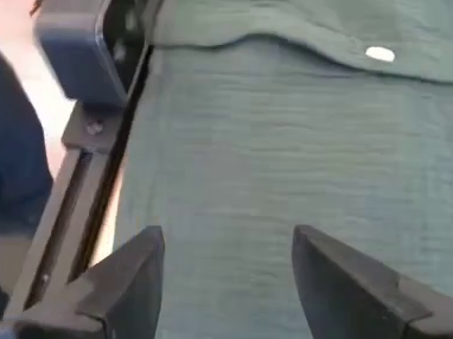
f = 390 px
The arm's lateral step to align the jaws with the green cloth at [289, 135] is 1.3 in right.
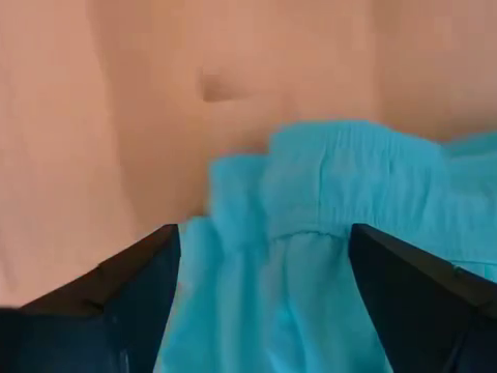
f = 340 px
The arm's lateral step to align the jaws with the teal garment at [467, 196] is 3.2 in right.
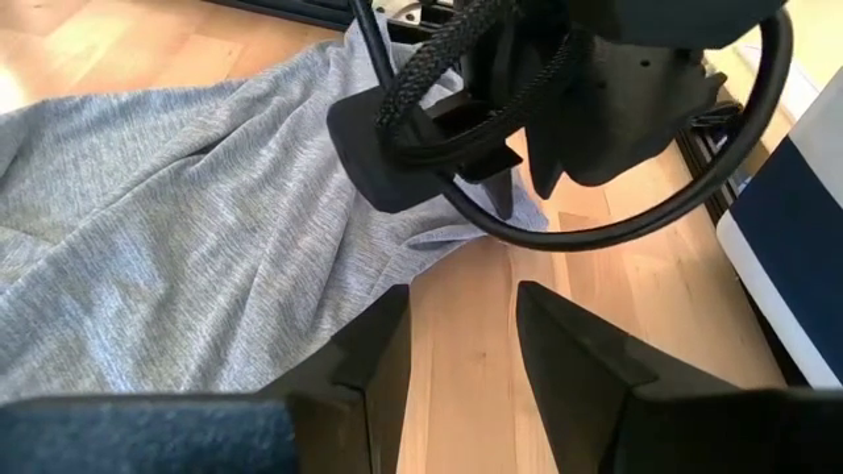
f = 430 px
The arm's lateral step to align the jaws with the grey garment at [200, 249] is 5.5 in left.
